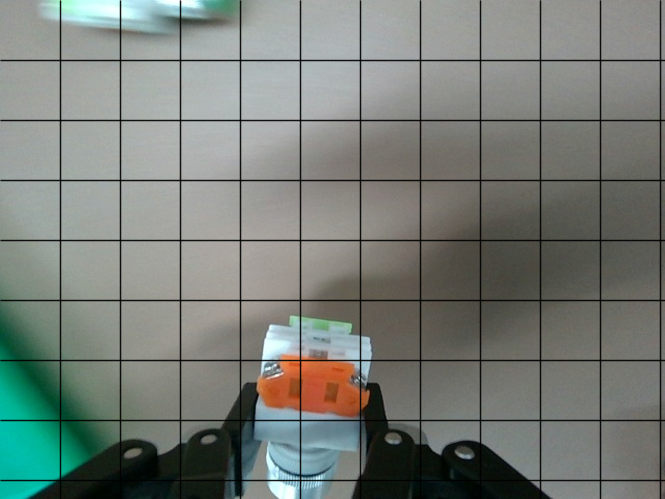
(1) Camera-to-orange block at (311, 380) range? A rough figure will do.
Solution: 13 centimeters
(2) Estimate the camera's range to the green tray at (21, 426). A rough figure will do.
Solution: 22 centimeters
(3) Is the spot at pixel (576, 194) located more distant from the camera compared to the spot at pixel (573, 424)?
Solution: No
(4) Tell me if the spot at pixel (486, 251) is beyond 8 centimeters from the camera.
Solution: Yes
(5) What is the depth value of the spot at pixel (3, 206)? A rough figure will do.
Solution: 20 centimeters
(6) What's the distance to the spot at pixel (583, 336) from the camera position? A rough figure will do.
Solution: 22 centimeters
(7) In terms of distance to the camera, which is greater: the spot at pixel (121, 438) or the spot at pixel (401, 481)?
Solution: The spot at pixel (121, 438)
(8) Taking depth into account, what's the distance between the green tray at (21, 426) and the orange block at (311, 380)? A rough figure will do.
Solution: 19 centimeters
